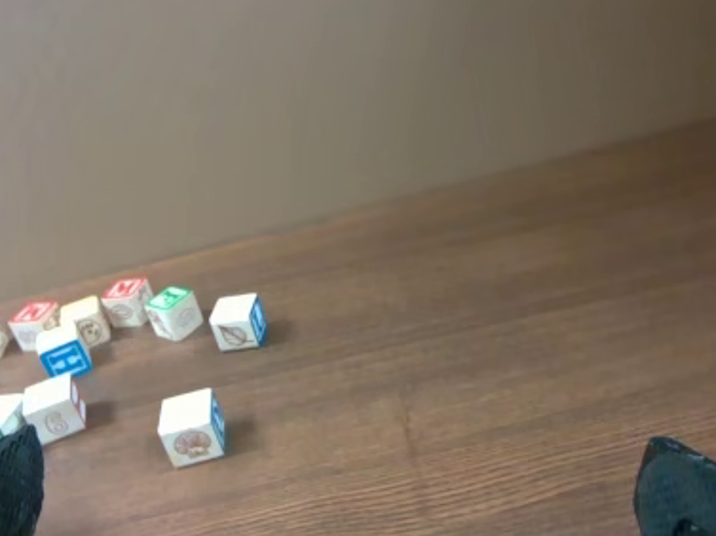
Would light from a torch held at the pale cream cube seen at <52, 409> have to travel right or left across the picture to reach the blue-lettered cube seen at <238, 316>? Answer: right
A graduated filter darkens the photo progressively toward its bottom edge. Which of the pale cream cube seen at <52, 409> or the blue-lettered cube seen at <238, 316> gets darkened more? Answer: the pale cream cube
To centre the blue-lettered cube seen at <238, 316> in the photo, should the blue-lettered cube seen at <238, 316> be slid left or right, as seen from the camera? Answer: right
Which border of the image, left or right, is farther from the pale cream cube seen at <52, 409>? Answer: right
